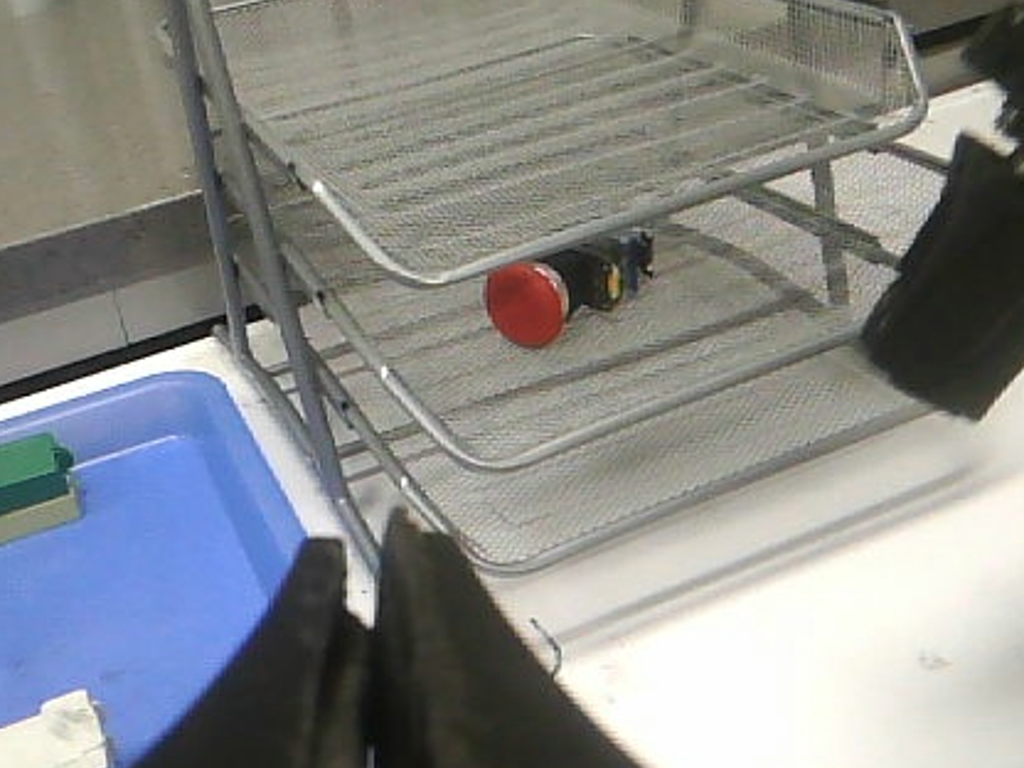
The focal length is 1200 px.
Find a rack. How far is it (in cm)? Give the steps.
Location: (439, 119)
Endpoints: (221, 278), (913, 124)
Size in the image = √((913 - 221)² + (278 - 124)²) = 709 px
Actual size ≈ 35.4 cm
Depth = focal length × actual size / size in the image = 1200 × 35.4 / 709 = 59.9 cm
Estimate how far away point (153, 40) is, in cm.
106.7
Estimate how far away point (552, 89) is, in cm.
59.7
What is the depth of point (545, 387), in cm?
62.2
